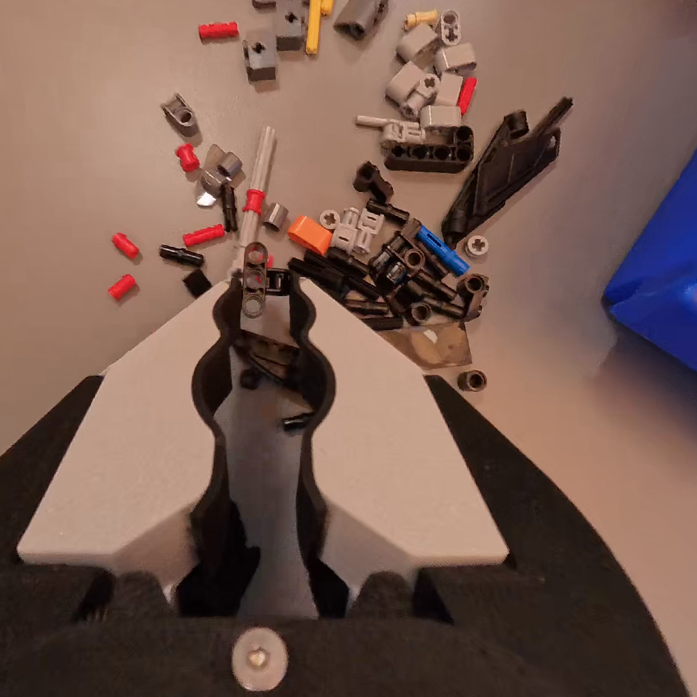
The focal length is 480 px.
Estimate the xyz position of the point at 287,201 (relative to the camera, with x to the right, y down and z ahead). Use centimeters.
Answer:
(-2.5, -5.7, 17.9)

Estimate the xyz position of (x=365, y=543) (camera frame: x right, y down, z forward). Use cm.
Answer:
(0.1, 2.7, 7.0)

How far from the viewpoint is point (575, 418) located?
18.8cm

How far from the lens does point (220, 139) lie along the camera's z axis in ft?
0.579

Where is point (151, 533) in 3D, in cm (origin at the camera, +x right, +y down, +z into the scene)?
(-2.7, 2.5, 6.3)

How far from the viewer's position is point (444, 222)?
185mm

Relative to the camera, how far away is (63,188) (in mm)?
164

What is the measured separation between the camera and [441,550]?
0.224ft

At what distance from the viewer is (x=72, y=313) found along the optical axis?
0.160 m

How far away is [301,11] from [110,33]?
0.252 ft

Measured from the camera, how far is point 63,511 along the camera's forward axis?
0.206ft

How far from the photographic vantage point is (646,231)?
7.60 inches

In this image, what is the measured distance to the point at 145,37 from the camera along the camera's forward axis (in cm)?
17.5
